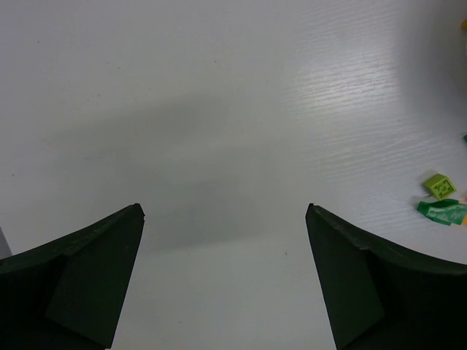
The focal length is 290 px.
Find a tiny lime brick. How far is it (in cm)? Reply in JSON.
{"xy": [440, 186], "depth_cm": 24.7}
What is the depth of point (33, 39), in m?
0.261
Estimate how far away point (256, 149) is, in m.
0.265
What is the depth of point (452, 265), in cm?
7.0
